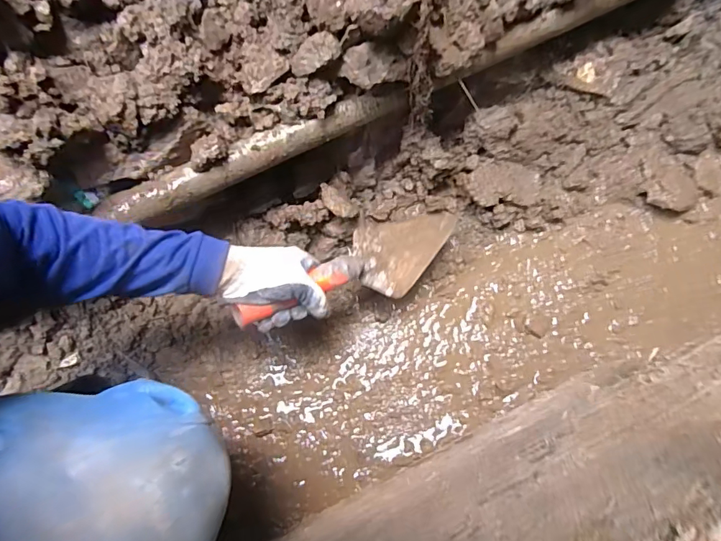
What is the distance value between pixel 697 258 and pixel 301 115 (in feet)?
2.19

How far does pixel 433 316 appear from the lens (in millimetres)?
729

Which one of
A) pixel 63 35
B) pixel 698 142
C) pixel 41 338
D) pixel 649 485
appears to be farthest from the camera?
pixel 698 142

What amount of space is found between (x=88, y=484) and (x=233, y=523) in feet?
1.43

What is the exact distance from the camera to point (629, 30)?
30.45 inches

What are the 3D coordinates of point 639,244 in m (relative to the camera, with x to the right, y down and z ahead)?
(0.451, -0.042, 0.770)

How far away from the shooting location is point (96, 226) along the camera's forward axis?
438mm

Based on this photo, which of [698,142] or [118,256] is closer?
[118,256]

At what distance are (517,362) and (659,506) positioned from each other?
483 mm

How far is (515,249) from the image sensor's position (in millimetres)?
757

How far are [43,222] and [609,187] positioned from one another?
0.78 metres

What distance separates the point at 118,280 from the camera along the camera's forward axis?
0.45 m

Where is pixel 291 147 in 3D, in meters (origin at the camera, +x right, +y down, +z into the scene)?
(-0.088, -0.158, 0.598)

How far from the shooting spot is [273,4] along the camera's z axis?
1.820 feet

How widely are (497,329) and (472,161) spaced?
265mm

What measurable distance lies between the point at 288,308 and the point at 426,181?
324mm

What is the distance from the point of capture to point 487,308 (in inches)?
28.88

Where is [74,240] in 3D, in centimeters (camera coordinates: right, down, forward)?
(-25.8, -2.7, 41.7)

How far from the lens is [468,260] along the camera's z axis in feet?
2.46

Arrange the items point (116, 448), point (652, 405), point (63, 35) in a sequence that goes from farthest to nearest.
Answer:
1. point (63, 35)
2. point (652, 405)
3. point (116, 448)

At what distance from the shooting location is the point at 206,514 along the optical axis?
0.30 metres
